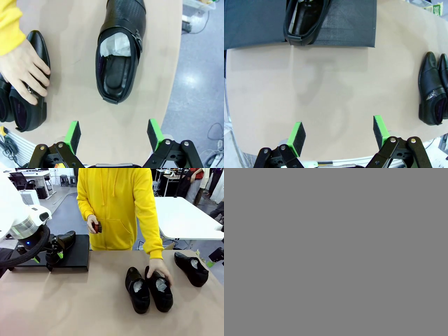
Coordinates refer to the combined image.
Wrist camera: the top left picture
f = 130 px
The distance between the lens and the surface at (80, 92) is 31 cm.
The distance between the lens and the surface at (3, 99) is 26 cm.
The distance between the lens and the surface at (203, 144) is 117 cm.
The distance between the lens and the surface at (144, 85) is 28 cm.
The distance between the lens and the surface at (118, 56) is 25 cm.
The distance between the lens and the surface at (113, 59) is 26 cm.
